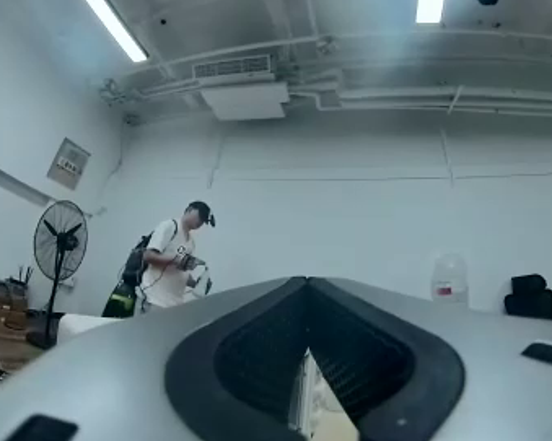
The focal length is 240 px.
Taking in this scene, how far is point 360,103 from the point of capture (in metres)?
2.11

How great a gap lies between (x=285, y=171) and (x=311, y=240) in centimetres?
81.7

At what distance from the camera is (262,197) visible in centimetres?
267.8

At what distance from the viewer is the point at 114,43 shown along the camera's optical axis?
2257 millimetres

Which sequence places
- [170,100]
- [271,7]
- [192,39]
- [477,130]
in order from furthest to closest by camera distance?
[170,100] > [192,39] > [477,130] > [271,7]

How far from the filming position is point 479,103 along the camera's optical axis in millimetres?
1693

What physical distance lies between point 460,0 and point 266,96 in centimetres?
241.7

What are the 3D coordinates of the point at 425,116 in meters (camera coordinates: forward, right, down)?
(2.319, 1.731, -1.146)

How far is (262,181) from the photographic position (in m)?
2.73

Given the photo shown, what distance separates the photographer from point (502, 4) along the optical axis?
4.139 feet

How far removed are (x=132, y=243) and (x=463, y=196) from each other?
3831 millimetres

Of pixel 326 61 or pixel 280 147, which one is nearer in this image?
pixel 326 61

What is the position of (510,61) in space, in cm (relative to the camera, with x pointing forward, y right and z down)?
(166.0, 273.2, -171.0)

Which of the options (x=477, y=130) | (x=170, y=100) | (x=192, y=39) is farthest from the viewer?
(x=170, y=100)

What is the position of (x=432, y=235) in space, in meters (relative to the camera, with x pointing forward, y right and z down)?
(2.045, 1.433, 0.198)

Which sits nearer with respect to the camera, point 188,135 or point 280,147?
point 280,147

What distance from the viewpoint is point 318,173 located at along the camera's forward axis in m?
2.55

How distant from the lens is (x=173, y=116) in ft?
11.33

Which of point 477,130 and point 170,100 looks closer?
point 477,130

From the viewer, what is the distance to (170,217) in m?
2.98

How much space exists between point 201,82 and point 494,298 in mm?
3606

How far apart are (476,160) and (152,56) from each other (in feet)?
13.35

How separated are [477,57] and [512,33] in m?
0.89
